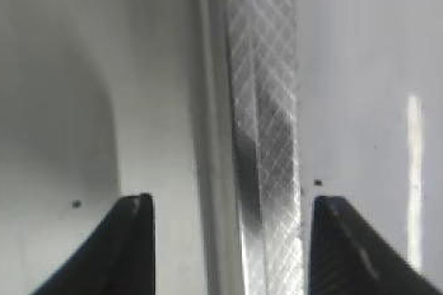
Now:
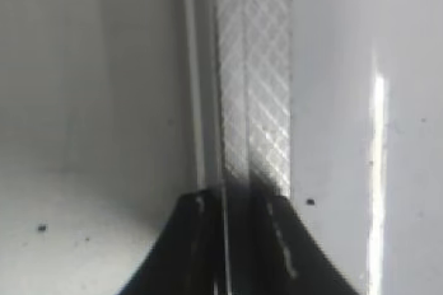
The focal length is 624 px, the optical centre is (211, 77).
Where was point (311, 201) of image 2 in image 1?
[318, 182]
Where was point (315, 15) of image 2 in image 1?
[317, 12]
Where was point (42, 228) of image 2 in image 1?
[76, 205]
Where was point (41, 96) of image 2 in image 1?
[76, 79]
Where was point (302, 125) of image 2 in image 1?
[308, 111]
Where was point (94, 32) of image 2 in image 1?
[122, 23]
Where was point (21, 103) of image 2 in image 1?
[59, 85]
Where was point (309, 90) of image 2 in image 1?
[314, 80]
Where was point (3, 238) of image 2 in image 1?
[42, 207]
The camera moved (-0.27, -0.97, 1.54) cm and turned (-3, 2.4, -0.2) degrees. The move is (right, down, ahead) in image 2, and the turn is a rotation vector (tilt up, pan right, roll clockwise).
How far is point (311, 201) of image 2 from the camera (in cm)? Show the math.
Same point in image 1: (318, 182)
Lens distortion: small
Without the rotation = (318, 182) rotated by (3, -2.4, 0.2) degrees = (290, 148)
Disparity in y = 148 - 201 = -53 px
Pixels from centre = 148 - 77 = 71 px
Depth = (focal length · move down - pixels from centre · move ahead) / disparity = (624 · (-0.97) - 71 · 1.54) / (-53) = (-605.28 - 109.34) / (-53) = -714.62 / (-53) = 13.5 cm
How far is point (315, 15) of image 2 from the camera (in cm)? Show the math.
Same point in image 1: (317, 12)
Lens distortion: small
Without the rotation = (317, 12) rotated by (3, -2.4, 0.2) degrees = (291, -20)
Disparity in y = -20 - 15 = -35 px
Pixels from centre = -20 - 77 = -97 px
Depth = (focal length · move down - pixels from centre · move ahead) / disparity = (624 · (-0.97) - (-97) · 1.54) / (-35) = (-605.28 - (-149.38)) / (-35) = -455.9 / (-35) = 13.0 cm
